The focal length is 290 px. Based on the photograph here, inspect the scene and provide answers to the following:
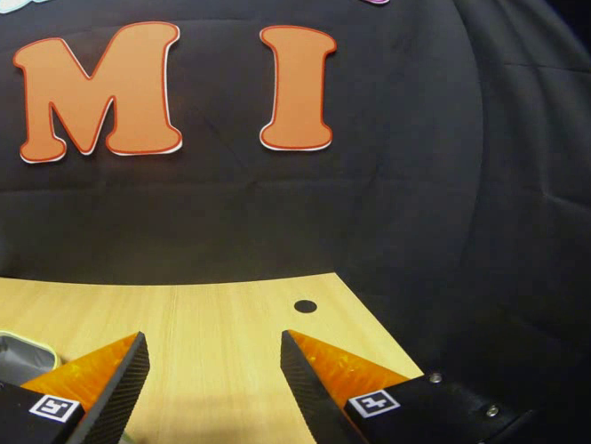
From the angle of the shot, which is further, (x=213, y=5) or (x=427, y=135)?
(x=427, y=135)

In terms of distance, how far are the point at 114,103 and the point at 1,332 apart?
55.8 centimetres

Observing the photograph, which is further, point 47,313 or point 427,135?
point 427,135

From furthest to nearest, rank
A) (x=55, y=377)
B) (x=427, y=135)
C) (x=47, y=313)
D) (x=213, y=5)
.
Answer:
(x=427, y=135) > (x=47, y=313) > (x=213, y=5) > (x=55, y=377)

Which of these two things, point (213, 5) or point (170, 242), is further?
point (170, 242)

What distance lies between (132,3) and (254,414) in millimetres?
844

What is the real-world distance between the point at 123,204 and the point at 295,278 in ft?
1.603

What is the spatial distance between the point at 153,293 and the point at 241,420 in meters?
0.434

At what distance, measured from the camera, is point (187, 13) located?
14.91 inches

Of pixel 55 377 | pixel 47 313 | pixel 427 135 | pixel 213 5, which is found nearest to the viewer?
pixel 55 377

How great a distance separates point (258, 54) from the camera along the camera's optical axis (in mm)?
470

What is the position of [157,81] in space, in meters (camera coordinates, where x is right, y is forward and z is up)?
(-0.236, 0.427, 0.301)

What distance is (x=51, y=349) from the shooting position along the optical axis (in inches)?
11.41

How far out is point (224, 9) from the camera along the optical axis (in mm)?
399

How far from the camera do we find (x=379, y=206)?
2.478 feet

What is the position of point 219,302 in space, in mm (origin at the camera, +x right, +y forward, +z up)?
(-167, 629, -214)

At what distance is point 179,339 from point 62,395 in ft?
1.579

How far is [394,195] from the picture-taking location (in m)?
0.751

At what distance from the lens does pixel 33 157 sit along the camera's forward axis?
1.288ft

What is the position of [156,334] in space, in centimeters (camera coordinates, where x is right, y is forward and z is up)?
(-26.0, 48.5, -26.2)

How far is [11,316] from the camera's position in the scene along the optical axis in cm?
38.5

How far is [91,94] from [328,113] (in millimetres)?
491

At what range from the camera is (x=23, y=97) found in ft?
1.057
